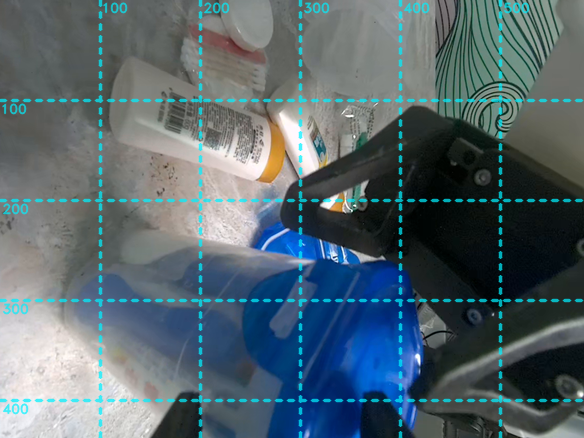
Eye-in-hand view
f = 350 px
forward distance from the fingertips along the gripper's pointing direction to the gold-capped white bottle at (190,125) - 126 mm
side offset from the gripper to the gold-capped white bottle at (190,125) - left 47 mm
